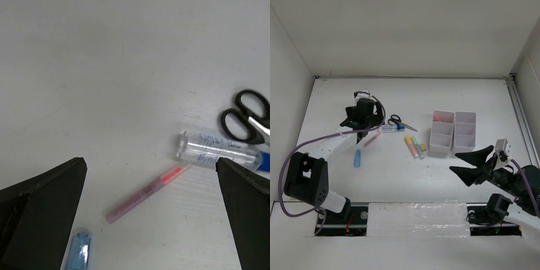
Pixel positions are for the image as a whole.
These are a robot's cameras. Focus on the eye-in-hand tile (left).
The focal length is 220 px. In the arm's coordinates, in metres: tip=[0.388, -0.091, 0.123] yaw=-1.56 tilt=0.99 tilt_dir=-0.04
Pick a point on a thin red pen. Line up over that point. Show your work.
Thin red pen: at (147, 193)
Where the gripper would land: (146, 161)
Error right in the image ≈ 0.000 m
Error up in the image ≈ -0.036 m
Image right, in the arm's axes = (cos(yaw), sin(yaw)) = (cos(-1.56), sin(-1.56)) = (0.011, -1.000)
Image up, in the arm's axes = (-sin(yaw), cos(yaw)) = (1.000, 0.011)
Move = error right × image right + error up × image up = 0.000 × (0.011, -1.000) + (-0.036) × (1.000, 0.011) = (-0.036, 0.000) m
New position = tip + move = (0.388, -0.091) + (-0.036, 0.000) = (0.352, -0.091) m
Length of the move = √((-0.036)² + 0.000²) = 0.036 m
Already lined up (within 0.02 m)? 0.036 ≥ 0.02, so no
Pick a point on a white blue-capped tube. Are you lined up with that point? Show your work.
White blue-capped tube: at (220, 150)
Where the gripper would land: (146, 161)
Error right in the image ≈ 0.079 m
Error up in the image ≈ 0.011 m
Image right, in the arm's axes = (cos(yaw), sin(yaw)) = (cos(-1.56), sin(-1.56)) = (0.011, -1.000)
Image up, in the arm's axes = (-sin(yaw), cos(yaw)) = (1.000, 0.011)
Move = error right × image right + error up × image up = 0.079 × (0.011, -1.000) + 0.011 × (1.000, 0.011) = (0.012, -0.079) m
New position = tip + move = (0.388, -0.091) + (0.012, -0.079) = (0.400, -0.170) m
Length of the move = √(0.012² + (-0.079)²) = 0.080 m
Lined up (within 0.02 m)? 0.080 ≥ 0.02, so no
